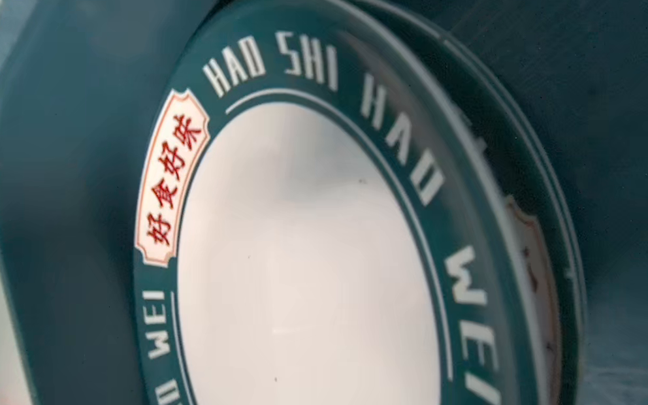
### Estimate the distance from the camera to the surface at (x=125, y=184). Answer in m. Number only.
0.199

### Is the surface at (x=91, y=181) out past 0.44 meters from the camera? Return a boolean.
false

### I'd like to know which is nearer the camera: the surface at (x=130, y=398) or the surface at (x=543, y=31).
surface at (x=543, y=31)

